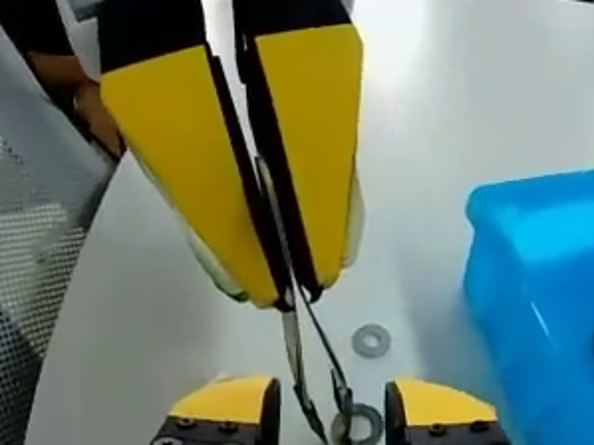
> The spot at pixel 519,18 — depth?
Measured from the camera, the spot at pixel 519,18 is 491 mm away.
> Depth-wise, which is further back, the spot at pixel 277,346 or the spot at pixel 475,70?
Comparing the spot at pixel 475,70 and the spot at pixel 277,346, the more distant object is the spot at pixel 475,70.
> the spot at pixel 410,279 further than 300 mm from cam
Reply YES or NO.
NO.
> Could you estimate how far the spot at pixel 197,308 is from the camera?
The camera sees the spot at pixel 197,308 at a depth of 190 mm.
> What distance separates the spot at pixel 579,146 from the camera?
The distance between the camera and the spot at pixel 579,146 comes out to 257 mm.
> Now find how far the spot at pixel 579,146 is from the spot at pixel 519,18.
The Euclidean distance from the spot at pixel 519,18 to the spot at pixel 579,146 measures 350 mm.
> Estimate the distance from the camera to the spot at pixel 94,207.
The camera sees the spot at pixel 94,207 at a depth of 269 mm.
